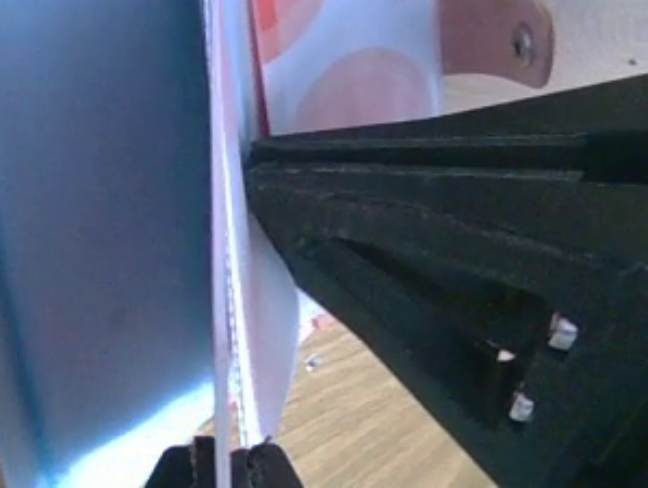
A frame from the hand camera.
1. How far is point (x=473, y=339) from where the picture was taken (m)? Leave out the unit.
0.163
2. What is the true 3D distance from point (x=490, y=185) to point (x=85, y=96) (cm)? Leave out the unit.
6.6
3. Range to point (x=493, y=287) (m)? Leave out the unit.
0.162
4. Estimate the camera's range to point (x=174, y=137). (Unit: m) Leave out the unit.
0.147
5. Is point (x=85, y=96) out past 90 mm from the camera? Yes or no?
yes
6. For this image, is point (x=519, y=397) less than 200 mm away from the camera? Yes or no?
yes
